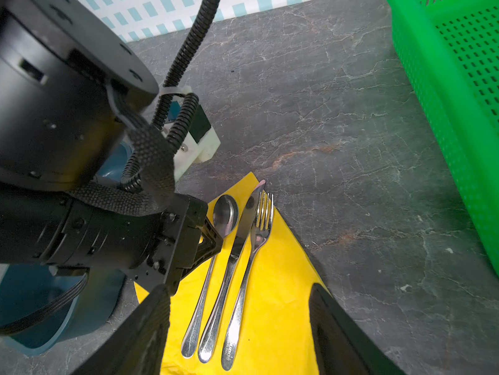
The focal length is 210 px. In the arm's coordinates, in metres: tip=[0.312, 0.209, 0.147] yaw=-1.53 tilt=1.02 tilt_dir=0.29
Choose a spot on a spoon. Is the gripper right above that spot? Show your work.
Spoon: pixel (226, 206)
Where the gripper would land: (288, 301)
Gap right in the picture ≈ -0.066 m
Gap up in the picture ≈ 0.101 m
Picture right, in the arm's axes = (cos(yaw), sin(yaw)) = (cos(-1.53), sin(-1.53)) = (0.041, -0.999)
Picture up, in the arm's axes = (-sin(yaw), cos(yaw)) = (0.999, 0.041)
Move = gap right · picture right + gap up · picture up = -0.066 · (0.041, -0.999) + 0.101 · (0.999, 0.041) = (0.098, 0.070) m
Target = tip + move = (0.312, 0.209) + (0.098, 0.070) = (0.410, 0.279) m
Length of the move = √(0.098² + 0.070²) = 0.120 m
Lined up (within 0.02 m)? 0.120 ≥ 0.02, so no
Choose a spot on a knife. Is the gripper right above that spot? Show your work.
Knife: pixel (247, 219)
Where the gripper would land: (288, 301)
Gap right in the picture ≈ -0.039 m
Gap up in the picture ≈ 0.082 m
Picture right, in the arm's axes = (cos(yaw), sin(yaw)) = (cos(-1.53), sin(-1.53)) = (0.041, -0.999)
Picture up, in the arm's axes = (-sin(yaw), cos(yaw)) = (0.999, 0.041)
Move = gap right · picture right + gap up · picture up = -0.039 · (0.041, -0.999) + 0.082 · (0.999, 0.041) = (0.080, 0.042) m
Target = tip + move = (0.312, 0.209) + (0.080, 0.042) = (0.392, 0.251) m
Length of the move = √(0.080² + 0.042²) = 0.090 m
Lined up (within 0.02 m)? 0.090 ≥ 0.02, so no
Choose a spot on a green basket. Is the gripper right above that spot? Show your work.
Green basket: pixel (469, 47)
Where the gripper would land: (288, 301)
Gap right in the picture ≈ 0.231 m
Gap up in the picture ≈ 0.230 m
Picture right, in the arm's axes = (cos(yaw), sin(yaw)) = (cos(-1.53), sin(-1.53)) = (0.041, -0.999)
Picture up, in the arm's axes = (-sin(yaw), cos(yaw)) = (0.999, 0.041)
Move = gap right · picture right + gap up · picture up = 0.231 · (0.041, -0.999) + 0.230 · (0.999, 0.041) = (0.239, -0.221) m
Target = tip + move = (0.312, 0.209) + (0.239, -0.221) = (0.551, -0.012) m
Length of the move = √(0.239² + (-0.221)²) = 0.326 m
Lined up (within 0.02 m)? 0.326 ≥ 0.02, so no
